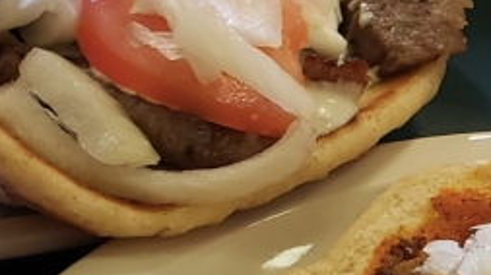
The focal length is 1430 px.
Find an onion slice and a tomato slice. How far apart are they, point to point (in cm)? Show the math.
Onion slice: at (148, 181), depth ≈ 36.2 cm
Tomato slice: at (179, 72), depth ≈ 37.0 cm
Difference in the image plane ≈ 2.9 cm
Depth difference = 37.0 - 36.2 = 0.8 cm
Distance = sqrt(difference in the image plane^2 + depth difference^2) = sqrt(2.9^2 + 0.8^2) = 3.0 cm
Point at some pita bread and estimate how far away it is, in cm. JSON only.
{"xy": [4, 152], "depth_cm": 34.9}
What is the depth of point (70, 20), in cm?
37.7
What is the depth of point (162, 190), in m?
0.361
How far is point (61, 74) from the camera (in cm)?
36.8
